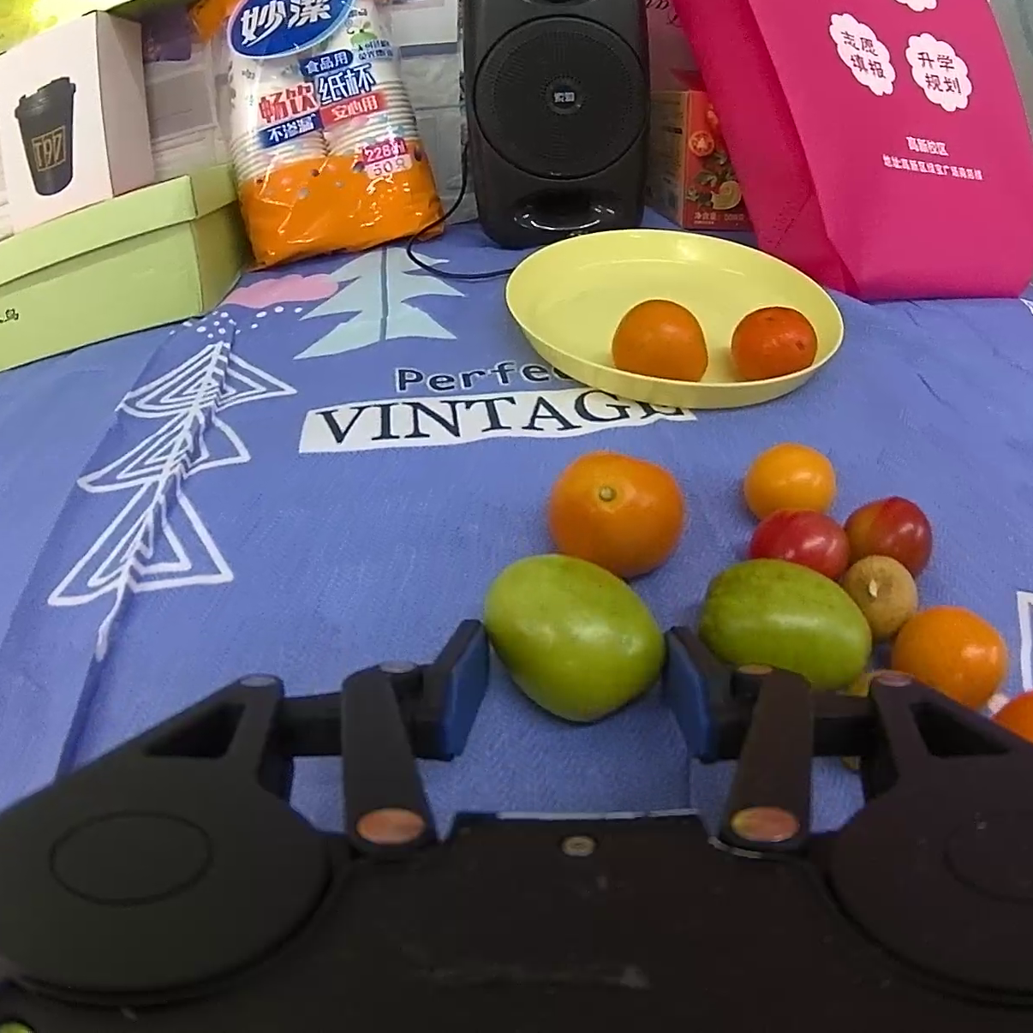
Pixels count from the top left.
<question>The yellow plate and the green mango: which is further from the camera?</question>
<answer>the yellow plate</answer>
<question>How far off is the green box from whoever took this picture? Roughly is fine.</question>
<answer>307 mm</answer>
<question>need width of the green mango
Roughly is fine.</question>
<answer>35 mm</answer>
<question>Measure how far the pink bag near (861, 100) and the black speaker near (557, 83) are from each other. Roughly is fine.</question>
<answer>211 mm</answer>
